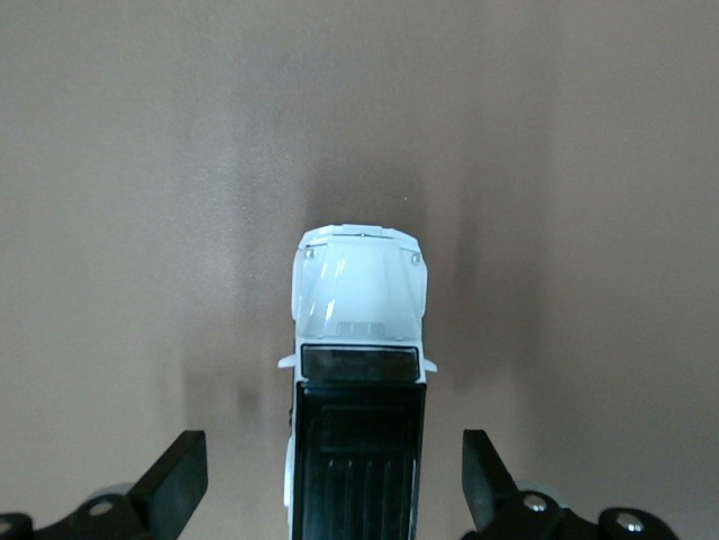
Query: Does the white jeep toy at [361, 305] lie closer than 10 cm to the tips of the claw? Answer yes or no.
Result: Yes
